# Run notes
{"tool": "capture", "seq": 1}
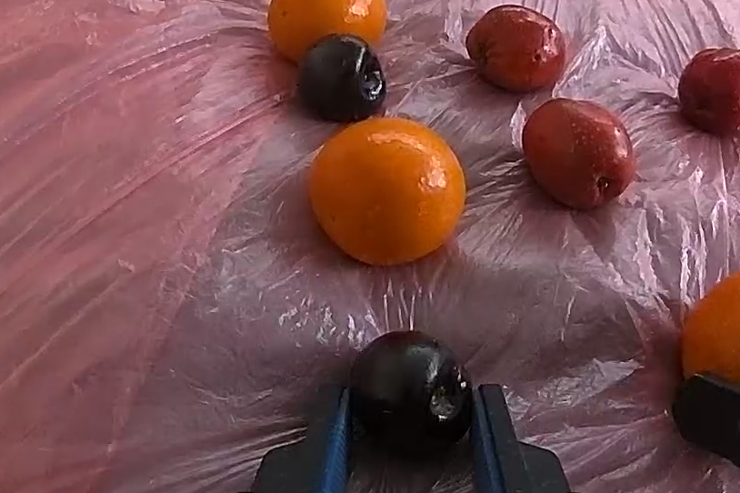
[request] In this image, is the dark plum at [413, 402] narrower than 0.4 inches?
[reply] No
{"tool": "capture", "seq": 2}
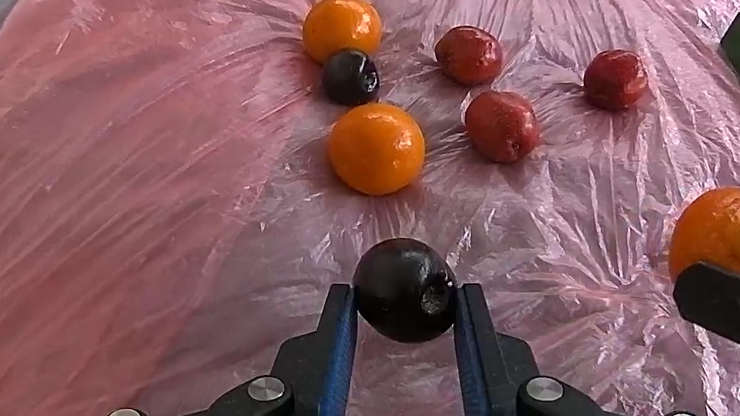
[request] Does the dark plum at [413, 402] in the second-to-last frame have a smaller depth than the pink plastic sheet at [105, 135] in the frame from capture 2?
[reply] Yes
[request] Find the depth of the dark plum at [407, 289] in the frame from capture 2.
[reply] 4.4 inches
